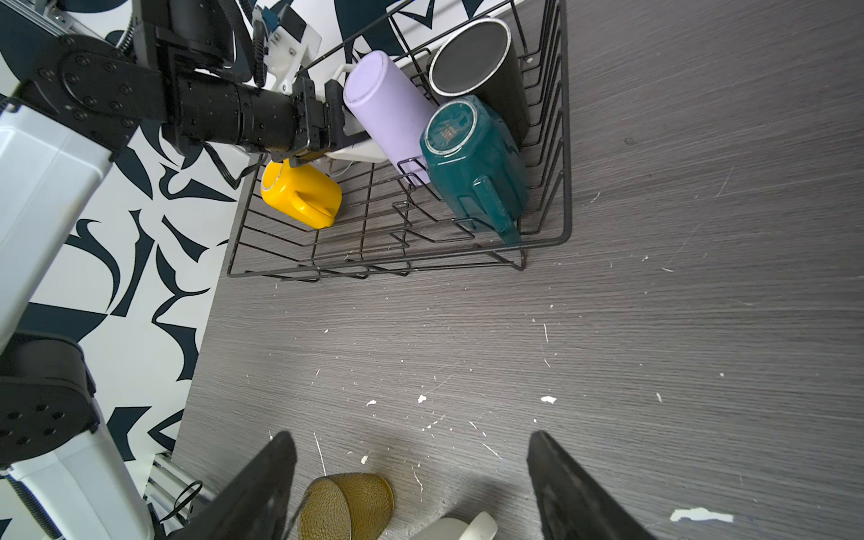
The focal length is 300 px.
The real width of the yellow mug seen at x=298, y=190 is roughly 0.075 m.
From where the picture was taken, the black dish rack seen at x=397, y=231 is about 0.428 m away.
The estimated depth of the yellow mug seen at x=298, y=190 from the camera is 0.421 m.
